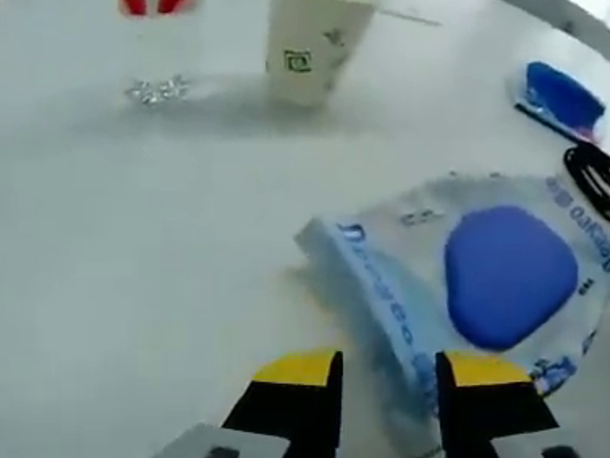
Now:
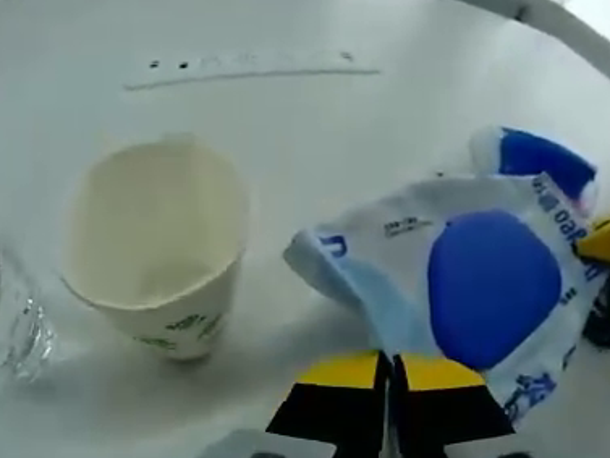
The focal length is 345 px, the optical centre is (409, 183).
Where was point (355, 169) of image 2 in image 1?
[427, 54]
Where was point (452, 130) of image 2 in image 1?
[497, 58]
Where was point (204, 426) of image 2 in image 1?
[303, 141]
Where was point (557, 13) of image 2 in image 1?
[600, 31]
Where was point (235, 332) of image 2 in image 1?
[341, 100]
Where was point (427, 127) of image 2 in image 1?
[479, 51]
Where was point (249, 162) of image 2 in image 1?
hidden
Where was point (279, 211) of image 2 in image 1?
[376, 58]
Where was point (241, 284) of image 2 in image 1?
[348, 81]
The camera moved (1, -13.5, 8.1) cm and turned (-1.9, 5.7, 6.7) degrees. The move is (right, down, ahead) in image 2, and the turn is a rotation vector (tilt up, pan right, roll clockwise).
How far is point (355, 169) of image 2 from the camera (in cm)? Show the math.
Same point in image 1: (427, 54)
Lens distortion: too large to triangulate
Estimated depth ≈ 25.8 cm
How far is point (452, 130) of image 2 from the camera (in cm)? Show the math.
Same point in image 1: (497, 58)
Lens distortion: too large to triangulate
Estimated depth ≈ 34.2 cm
